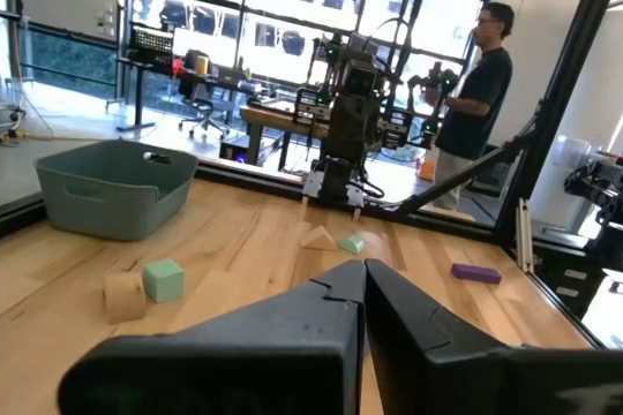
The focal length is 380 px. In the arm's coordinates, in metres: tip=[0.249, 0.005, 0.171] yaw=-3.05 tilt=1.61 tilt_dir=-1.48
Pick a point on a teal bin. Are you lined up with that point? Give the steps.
Teal bin: at (105, 186)
Spot straight below the gripper: below the picture
Gap right in the picture ≈ -0.244 m
Gap up in the picture ≈ 0.313 m
Picture right, in the arm's axes = (cos(yaw), sin(yaw)) = (cos(-3.05), sin(-3.05)) = (-0.996, -0.091)
Picture up, in the arm's axes = (-sin(yaw), cos(yaw)) = (0.091, -0.996)
Move = gap right · picture right + gap up · picture up = -0.244 · (-0.996, -0.091) + 0.313 · (0.091, -0.996) = (0.272, -0.290) m
Target = tip + move = (0.249, 0.005) + (0.272, -0.290) = (0.521, -0.285) m
Distance to move = √(0.272² + (-0.290)²) = 0.398 m
Lined up (within 0.02 m)? 0.398 ≥ 0.02, so no
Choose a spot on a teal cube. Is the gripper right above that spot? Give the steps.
Teal cube: at (164, 276)
Spot straight below the gripper: below the picture
Gap right in the picture ≈ -0.139 m
Gap up in the picture ≈ 0.232 m
Picture right, in the arm's axes = (cos(yaw), sin(yaw)) = (cos(-3.05), sin(-3.05)) = (-0.996, -0.091)
Picture up, in the arm's axes = (-sin(yaw), cos(yaw)) = (0.091, -0.996)
Move = gap right · picture right + gap up · picture up = -0.139 · (-0.996, -0.091) + 0.232 · (0.091, -0.996) = (0.160, -0.218) m
Target = tip + move = (0.249, 0.005) + (0.160, -0.218) = (0.409, -0.213) m
Distance to move = √(0.160² + (-0.218)²) = 0.270 m
Lined up (within 0.02 m)? 0.270 ≥ 0.02, so no
